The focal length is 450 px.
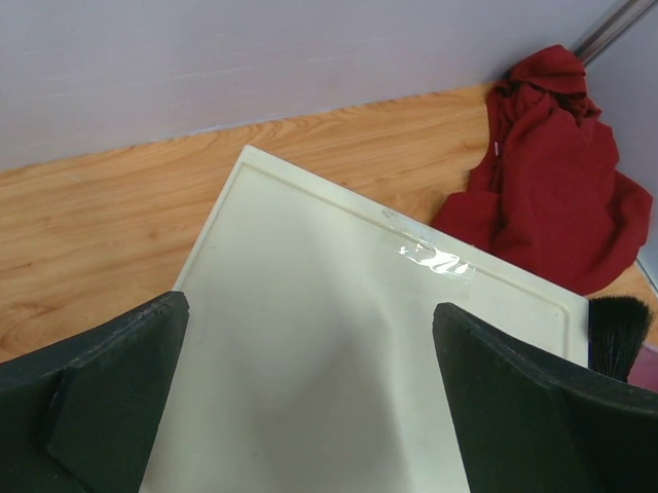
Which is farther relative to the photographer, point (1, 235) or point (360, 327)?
point (1, 235)

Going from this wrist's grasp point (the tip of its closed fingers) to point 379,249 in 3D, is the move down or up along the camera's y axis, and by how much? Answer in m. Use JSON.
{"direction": "up", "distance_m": 0.019}

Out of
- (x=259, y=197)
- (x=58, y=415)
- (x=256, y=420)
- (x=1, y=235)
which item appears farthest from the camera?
(x=1, y=235)

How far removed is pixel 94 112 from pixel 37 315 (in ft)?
0.572

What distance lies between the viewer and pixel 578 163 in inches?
22.72

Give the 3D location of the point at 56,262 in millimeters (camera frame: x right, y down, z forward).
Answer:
(-232, 13, 363)

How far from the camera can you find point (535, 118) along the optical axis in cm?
55.5

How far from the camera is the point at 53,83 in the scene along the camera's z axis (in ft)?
1.051

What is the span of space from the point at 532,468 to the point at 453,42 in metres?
0.505

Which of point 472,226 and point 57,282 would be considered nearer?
point 57,282

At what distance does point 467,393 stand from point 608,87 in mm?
677

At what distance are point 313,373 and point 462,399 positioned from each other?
0.200 ft

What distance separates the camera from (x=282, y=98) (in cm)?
46.0

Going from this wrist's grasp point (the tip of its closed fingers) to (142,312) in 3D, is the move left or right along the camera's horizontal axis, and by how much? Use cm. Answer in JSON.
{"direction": "left", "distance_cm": 4.2}

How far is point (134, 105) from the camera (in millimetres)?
377

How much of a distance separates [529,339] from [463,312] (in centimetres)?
7.6

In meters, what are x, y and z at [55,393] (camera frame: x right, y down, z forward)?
(-0.047, 0.025, 0.073)

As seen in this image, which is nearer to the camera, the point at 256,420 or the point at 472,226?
the point at 256,420

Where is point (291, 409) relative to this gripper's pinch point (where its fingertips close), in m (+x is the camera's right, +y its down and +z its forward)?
(-0.005, 0.039, 0.010)

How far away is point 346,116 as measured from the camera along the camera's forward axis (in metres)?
0.523

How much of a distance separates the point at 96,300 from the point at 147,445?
0.934 feet

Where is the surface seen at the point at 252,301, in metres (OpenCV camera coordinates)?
(-0.029, 0.021, 0.168)

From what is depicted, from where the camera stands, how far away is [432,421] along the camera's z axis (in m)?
0.169

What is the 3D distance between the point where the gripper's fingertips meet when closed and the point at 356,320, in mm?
33

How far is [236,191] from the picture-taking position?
0.179m

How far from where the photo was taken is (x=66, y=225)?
37.6cm

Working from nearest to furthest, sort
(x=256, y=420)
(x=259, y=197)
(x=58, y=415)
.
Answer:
(x=58, y=415), (x=256, y=420), (x=259, y=197)
